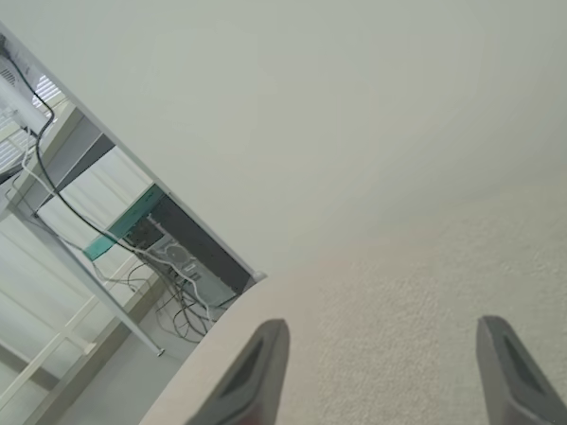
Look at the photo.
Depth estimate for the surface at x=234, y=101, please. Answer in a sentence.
In camera coordinates, the surface at x=234, y=101 has a depth of 90.2cm.
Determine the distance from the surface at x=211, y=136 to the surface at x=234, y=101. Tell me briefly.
The surface at x=211, y=136 and the surface at x=234, y=101 are 11.6cm apart.
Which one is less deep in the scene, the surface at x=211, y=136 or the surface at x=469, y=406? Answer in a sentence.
Comparing the surface at x=211, y=136 and the surface at x=469, y=406, the smaller distance from the camera belongs to the surface at x=469, y=406.
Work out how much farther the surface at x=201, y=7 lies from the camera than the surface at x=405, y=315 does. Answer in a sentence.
Compared with the surface at x=405, y=315, the surface at x=201, y=7 is farther from the lens by 47.3cm.
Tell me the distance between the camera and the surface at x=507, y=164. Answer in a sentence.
Relative to the camera, the surface at x=507, y=164 sits at a depth of 66.8cm.
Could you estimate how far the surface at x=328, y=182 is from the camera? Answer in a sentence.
The estimated depth of the surface at x=328, y=182 from the camera is 89.3cm.
